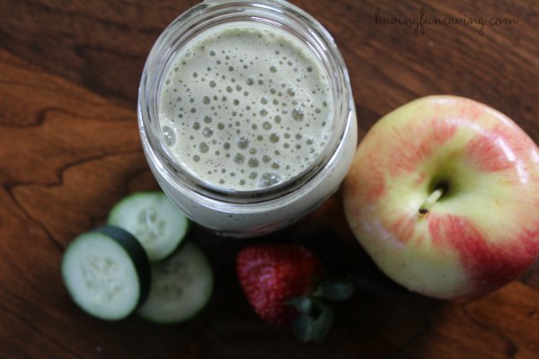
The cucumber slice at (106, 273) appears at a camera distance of 491 mm.
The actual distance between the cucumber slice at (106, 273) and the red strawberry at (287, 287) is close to 80 mm.
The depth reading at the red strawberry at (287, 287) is 481 mm.
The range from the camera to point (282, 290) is 482 mm.
